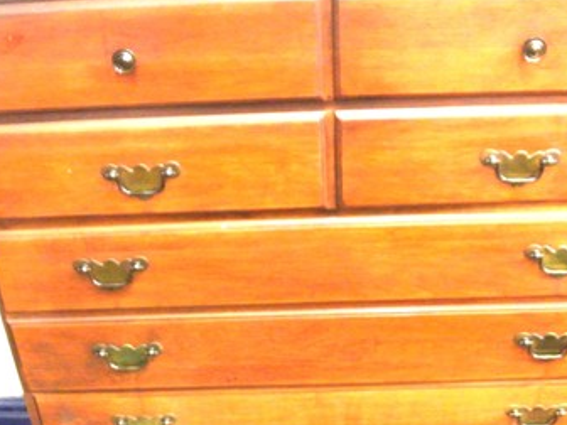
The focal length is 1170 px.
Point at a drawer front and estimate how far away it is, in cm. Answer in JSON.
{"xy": [340, 260], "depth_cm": 143.2}
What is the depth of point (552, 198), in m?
1.400
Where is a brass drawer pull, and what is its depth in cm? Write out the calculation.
Location: (140, 179)
Edge pixels: (107, 179), (179, 172)
Apparent size = sqrt((179 - 107)^2 + (179 - 172)^2) = 72 px
Real size ≈ 8.5 cm
Distance from the camera = focal length * real size / apparent size = 1170 * 8.5 / 72 = 138.1 cm
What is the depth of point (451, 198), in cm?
139.7
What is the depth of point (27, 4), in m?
1.294
